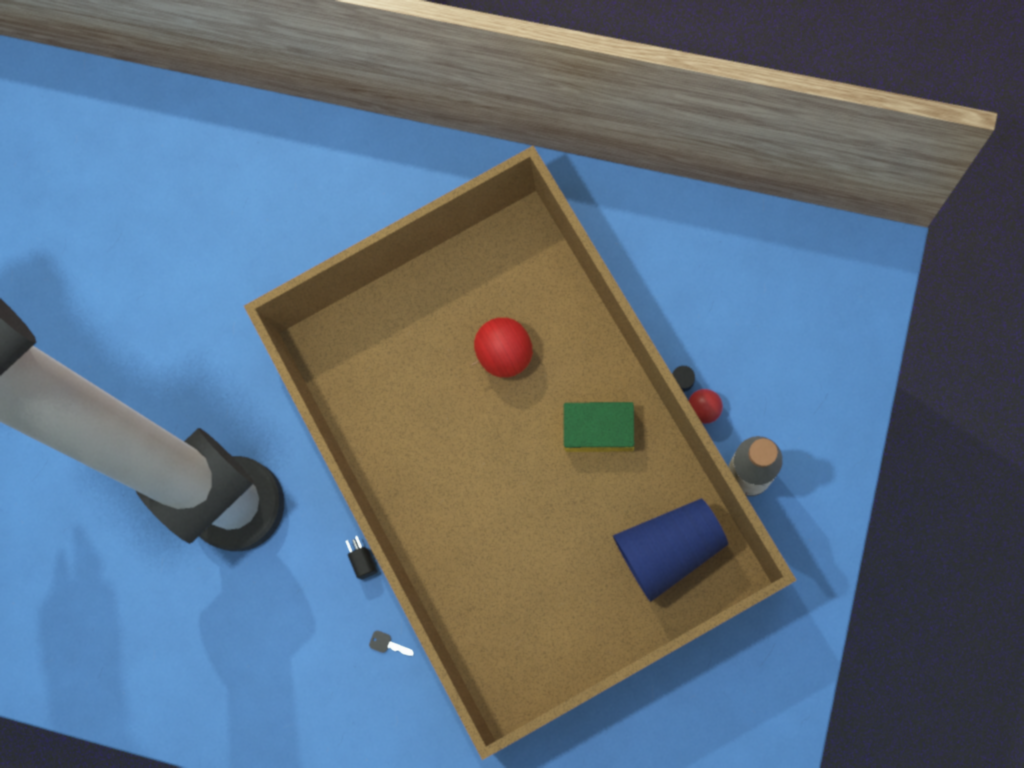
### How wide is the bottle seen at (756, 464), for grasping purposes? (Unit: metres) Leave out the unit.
0.05

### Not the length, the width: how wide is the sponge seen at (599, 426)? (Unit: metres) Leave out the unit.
0.08

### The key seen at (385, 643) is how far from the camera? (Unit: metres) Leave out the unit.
1.60

